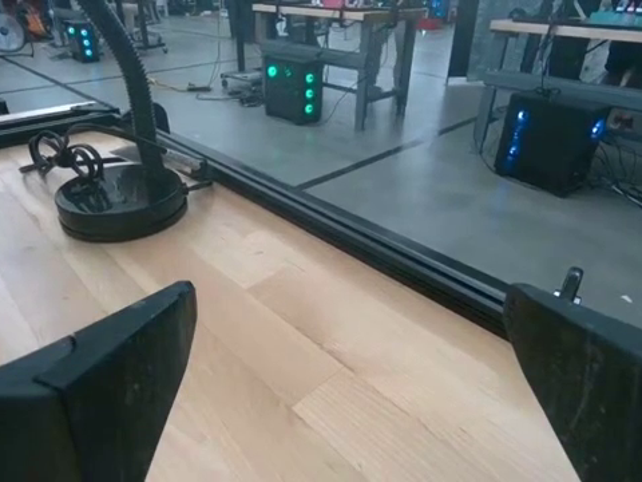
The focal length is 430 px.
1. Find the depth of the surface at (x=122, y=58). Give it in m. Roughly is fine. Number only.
0.39
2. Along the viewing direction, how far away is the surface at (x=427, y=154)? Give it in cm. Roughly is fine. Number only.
286
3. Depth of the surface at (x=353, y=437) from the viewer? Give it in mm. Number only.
243
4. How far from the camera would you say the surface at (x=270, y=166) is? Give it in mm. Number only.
2607
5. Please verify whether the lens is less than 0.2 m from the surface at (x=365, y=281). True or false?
False.
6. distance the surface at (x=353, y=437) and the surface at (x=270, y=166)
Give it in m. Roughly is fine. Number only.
2.45
